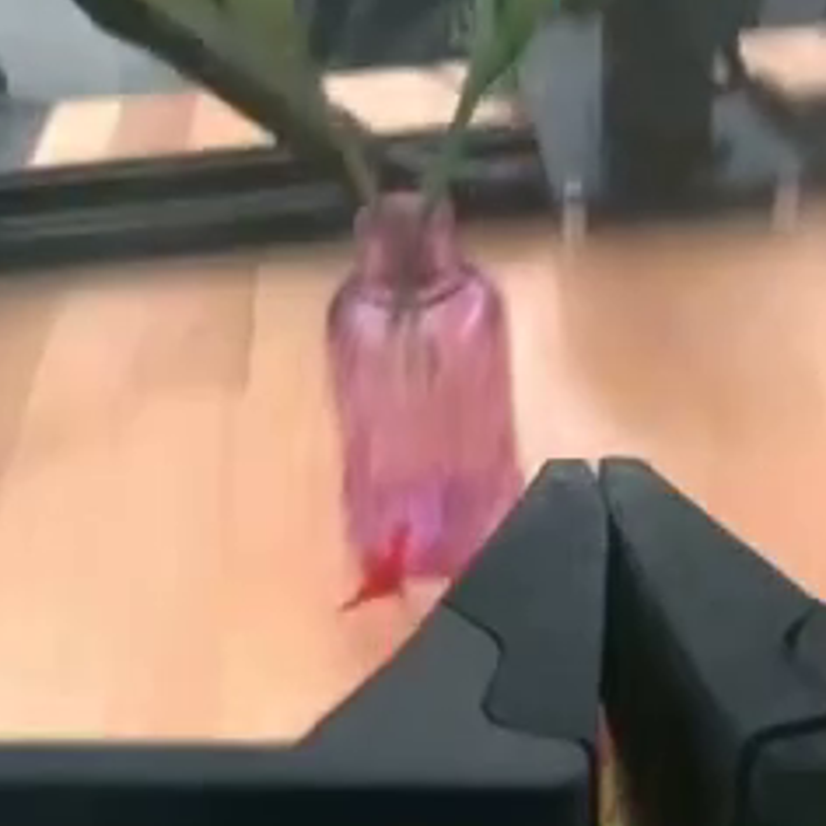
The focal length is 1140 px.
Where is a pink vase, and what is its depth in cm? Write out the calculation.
Location: (418, 313)
Edge pixels: (337, 392), (508, 377)
Span in pixels = √((508 - 337)² + (392 - 377)²) = 172 px
True span ≈ 5.5 cm
Depth = focal length × true span / span in pixels = 1140 × 5.5 / 172 = 36.5 cm
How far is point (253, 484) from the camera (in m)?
0.431
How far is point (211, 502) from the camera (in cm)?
42.5
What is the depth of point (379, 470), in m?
0.370
